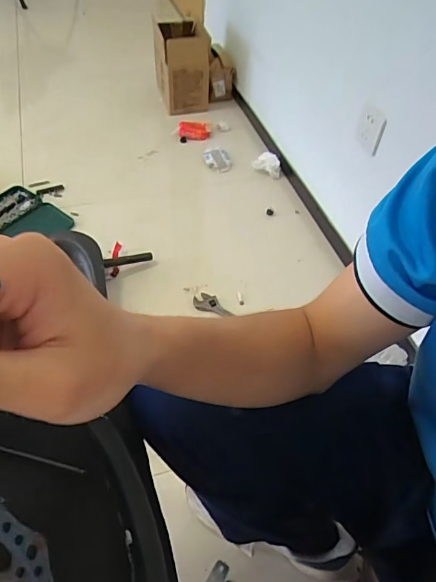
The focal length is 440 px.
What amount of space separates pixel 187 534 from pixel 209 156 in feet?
3.479

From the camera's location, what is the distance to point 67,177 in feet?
4.460

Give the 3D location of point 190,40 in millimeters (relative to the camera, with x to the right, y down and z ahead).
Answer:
(-88, -808, 1413)

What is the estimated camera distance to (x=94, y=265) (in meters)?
1.021

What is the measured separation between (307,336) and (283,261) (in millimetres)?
801

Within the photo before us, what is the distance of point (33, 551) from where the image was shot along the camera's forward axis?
0.712 feet

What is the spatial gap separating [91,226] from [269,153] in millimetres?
585

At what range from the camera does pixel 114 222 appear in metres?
1.228

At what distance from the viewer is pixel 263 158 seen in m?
1.345

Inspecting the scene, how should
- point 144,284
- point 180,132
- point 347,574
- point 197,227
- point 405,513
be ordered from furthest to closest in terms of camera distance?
point 180,132, point 197,227, point 144,284, point 347,574, point 405,513

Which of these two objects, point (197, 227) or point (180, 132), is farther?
point (180, 132)

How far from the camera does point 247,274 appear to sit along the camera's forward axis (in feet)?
3.543

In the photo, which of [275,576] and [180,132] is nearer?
[275,576]

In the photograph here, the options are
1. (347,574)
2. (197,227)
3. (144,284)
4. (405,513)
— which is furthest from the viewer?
(197,227)

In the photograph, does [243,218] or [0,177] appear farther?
[0,177]

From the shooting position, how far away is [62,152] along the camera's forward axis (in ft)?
4.950

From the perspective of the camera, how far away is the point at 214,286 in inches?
42.09

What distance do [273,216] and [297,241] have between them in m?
0.116

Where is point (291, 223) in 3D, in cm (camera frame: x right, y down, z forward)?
(20.8, -19.2, 124.2)

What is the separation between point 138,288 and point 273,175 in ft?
1.883

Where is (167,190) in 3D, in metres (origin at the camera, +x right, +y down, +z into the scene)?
(-0.154, -0.308, 1.339)

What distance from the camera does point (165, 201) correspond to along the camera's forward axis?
131.7cm

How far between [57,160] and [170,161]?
41.7 centimetres
